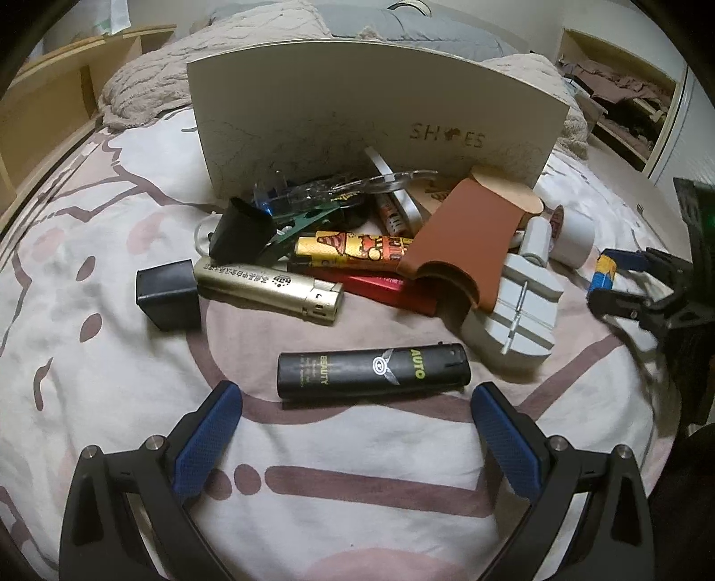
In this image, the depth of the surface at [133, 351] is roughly 97 mm.
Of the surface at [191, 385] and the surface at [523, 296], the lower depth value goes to the surface at [191, 385].
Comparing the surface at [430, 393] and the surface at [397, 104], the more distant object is the surface at [397, 104].
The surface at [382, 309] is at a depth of 128 mm.
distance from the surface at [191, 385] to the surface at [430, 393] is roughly 98 mm
